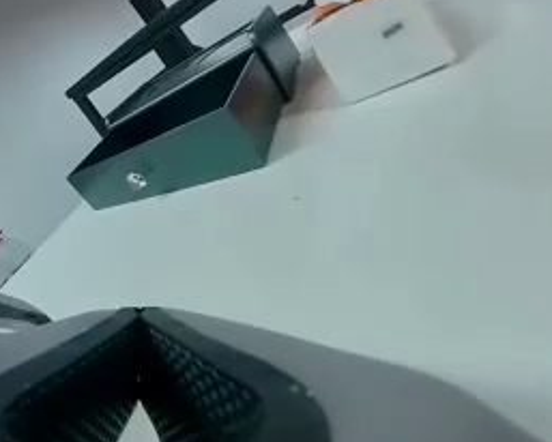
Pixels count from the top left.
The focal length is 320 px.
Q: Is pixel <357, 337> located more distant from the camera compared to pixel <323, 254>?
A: no
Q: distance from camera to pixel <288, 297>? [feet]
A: 0.6
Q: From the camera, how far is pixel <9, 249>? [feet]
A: 6.3
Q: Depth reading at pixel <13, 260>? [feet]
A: 6.3
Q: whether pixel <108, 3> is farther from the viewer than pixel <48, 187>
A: yes
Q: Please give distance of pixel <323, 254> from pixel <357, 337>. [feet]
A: 0.2
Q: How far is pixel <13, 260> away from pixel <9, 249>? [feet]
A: 0.3
